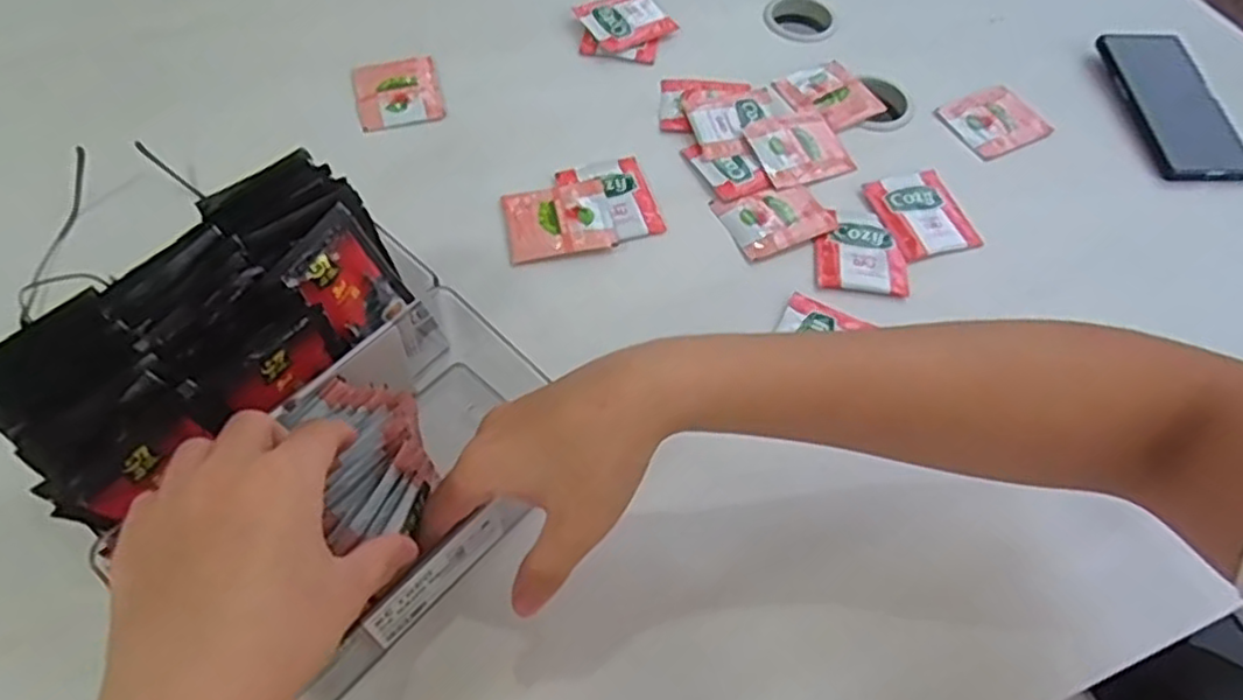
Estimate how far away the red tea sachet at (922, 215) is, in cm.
57.3
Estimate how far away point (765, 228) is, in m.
0.561
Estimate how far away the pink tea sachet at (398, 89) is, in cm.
62.0
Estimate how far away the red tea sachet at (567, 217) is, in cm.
55.1
